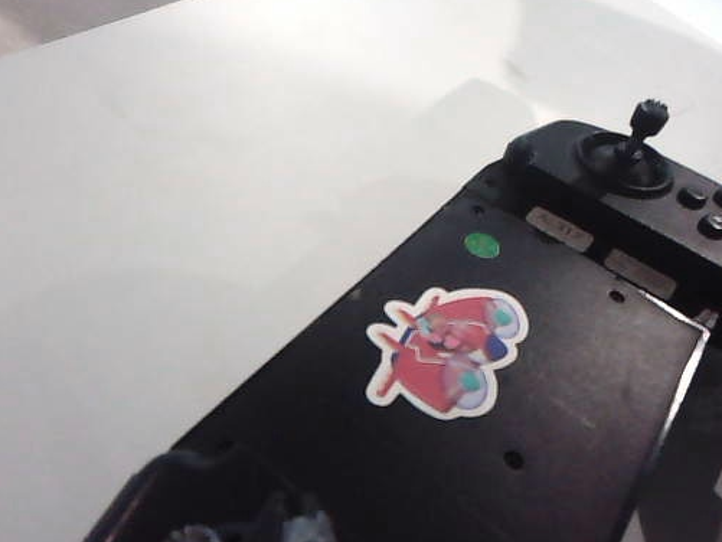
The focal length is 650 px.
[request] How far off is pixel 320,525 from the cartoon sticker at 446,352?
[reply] 76mm
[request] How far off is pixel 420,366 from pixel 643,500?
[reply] 81mm
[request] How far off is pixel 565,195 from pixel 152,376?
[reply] 129mm
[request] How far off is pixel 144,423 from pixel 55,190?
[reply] 77mm
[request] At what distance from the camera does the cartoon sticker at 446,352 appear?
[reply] 157mm
